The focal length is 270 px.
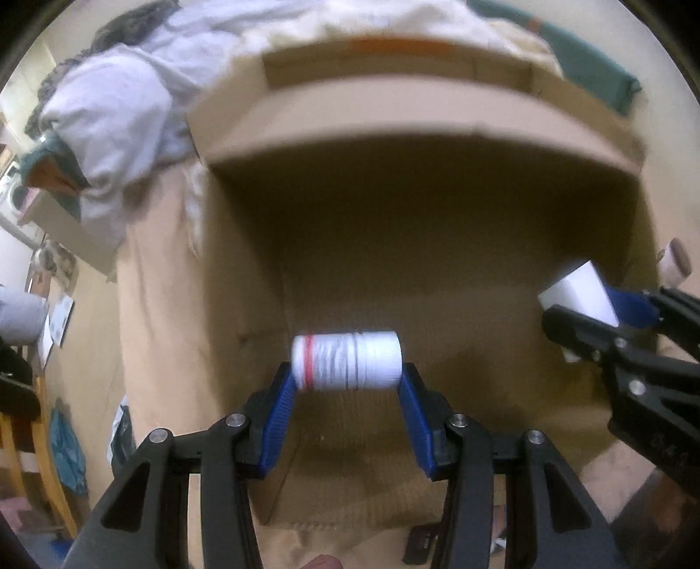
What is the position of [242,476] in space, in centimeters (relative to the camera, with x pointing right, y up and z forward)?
(-3.1, -5.3, 6.3)

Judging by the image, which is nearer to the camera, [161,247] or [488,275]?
[488,275]

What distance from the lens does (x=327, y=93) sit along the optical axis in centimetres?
15.6

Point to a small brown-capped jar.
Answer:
[676, 265]

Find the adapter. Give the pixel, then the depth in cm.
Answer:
(578, 296), 9.5 cm

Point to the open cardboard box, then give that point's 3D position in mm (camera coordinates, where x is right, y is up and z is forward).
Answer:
[438, 114], at (48, 96, 112)

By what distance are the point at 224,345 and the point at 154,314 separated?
0.677 feet

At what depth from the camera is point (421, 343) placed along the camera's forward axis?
20.0cm

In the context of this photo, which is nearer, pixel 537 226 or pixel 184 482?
pixel 184 482

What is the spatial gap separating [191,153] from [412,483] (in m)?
0.502

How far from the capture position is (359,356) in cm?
10.3

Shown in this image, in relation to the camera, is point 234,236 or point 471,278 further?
point 471,278

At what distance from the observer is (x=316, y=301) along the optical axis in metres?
0.206

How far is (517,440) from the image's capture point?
6.4 centimetres

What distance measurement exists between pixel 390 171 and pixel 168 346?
0.254 meters

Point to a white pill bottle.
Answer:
(347, 359)

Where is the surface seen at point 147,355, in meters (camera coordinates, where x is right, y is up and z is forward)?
(-0.213, -0.061, 0.227)

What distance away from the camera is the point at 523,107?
13.8 centimetres

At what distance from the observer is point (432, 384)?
195 mm

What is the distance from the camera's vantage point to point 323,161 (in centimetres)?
11.9
